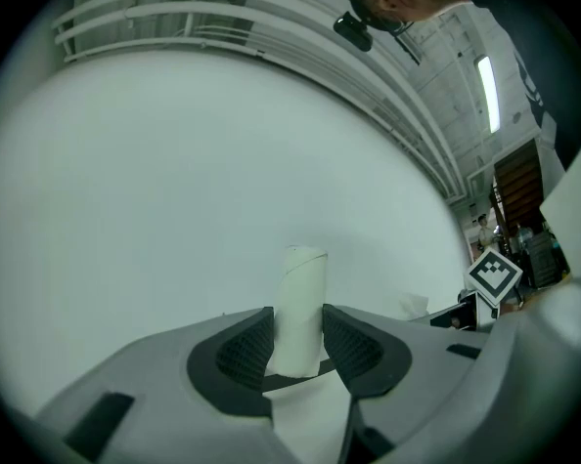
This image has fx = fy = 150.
- is pixel (207, 231) more distant from the lens than pixel (275, 134)
(A) No (B) Yes
- A
- Tell me how far into the scene pixel (350, 245) sits, measured from the camera.
(A) 23.6 cm (B) 40.0 cm
- B
- Which object, pixel (273, 177) or pixel (286, 139), has more distance to the camera?
(A) pixel (273, 177) (B) pixel (286, 139)
- B
- Camera-to-pixel (185, 152) range?
(A) 28.1 cm (B) 54.1 cm
- A
- Can you tell how far pixel (261, 157) is from the camera?
(A) 21.6 cm (B) 37.4 cm (C) 12.5 cm (D) 64.8 cm
- B
- distance from pixel (261, 157) to pixel (273, 177)?
(A) 7.1 cm (B) 14.7 cm
- A
- How far is pixel (275, 134) away from pixel (207, 231)?
(A) 19.2 cm (B) 39.2 cm
- B
